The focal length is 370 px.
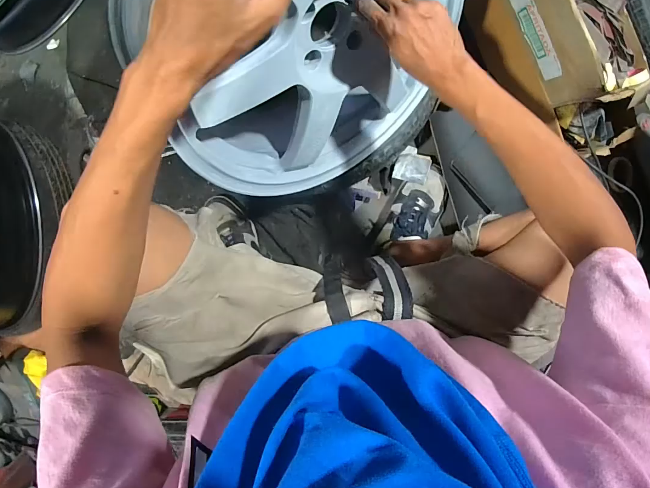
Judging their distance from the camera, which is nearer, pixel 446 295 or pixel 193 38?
pixel 193 38

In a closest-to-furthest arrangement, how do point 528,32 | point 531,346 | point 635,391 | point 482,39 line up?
point 635,391
point 531,346
point 528,32
point 482,39

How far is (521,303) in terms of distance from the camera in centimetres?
41.8

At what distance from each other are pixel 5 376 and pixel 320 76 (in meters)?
1.500

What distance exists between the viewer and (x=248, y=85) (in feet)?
1.139

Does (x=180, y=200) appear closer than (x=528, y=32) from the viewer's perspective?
No

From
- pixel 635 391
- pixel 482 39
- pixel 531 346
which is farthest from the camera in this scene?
pixel 482 39

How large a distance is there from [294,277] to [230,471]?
0.295 meters

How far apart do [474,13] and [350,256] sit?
1.965 feet

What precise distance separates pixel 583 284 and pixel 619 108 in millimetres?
598

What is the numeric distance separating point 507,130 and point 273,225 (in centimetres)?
54.2

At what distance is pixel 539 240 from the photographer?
430 millimetres

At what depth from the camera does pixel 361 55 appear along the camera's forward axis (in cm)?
45.4

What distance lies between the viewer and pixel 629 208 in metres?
0.735

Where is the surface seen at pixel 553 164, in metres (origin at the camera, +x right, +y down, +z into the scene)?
(0.208, -0.070, 0.287)

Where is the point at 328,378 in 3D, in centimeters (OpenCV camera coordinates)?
(0.3, 9.8, 25.9)

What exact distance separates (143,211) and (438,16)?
13.85 inches

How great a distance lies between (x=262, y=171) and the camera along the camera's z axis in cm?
49.0

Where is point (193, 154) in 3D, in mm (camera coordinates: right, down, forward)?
(-138, -92, 365)

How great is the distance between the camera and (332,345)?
296 millimetres

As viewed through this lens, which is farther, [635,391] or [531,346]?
[531,346]

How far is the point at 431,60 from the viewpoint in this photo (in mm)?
347

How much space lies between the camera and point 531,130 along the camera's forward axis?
11.81 inches
